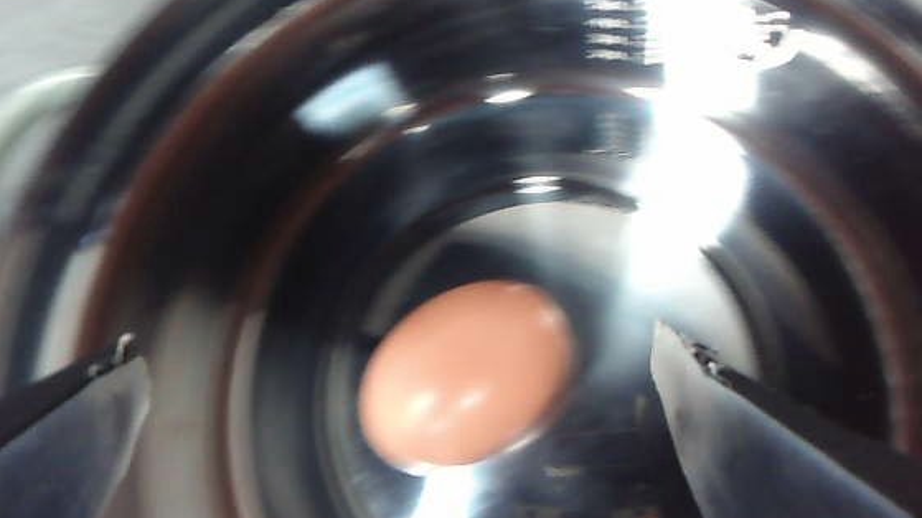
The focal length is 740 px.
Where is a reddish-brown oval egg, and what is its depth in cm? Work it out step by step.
Location: (469, 376)
Endpoints: (360, 420), (569, 329)
Span in pixels = √((569 - 360)² + (420 - 329)²) = 228 px
Actual span ≈ 6.2 cm
Distance = focal length × actual span / span in pixels = 740 × 6.2 / 228 = 20.1 cm
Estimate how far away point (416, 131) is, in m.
0.239
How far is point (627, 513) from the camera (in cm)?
22.1
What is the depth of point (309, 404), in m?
0.244
